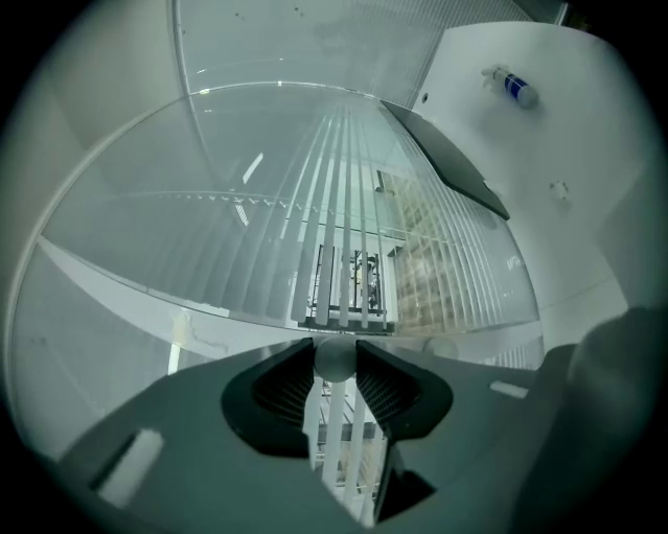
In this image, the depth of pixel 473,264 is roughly 20.3 cm.
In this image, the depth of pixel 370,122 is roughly 41.1 cm.
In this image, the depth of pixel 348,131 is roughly 34.5 cm.
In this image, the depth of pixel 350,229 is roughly 20.3 cm.
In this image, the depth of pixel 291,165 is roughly 24.3 cm.
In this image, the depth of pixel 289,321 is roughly 14.4 cm.
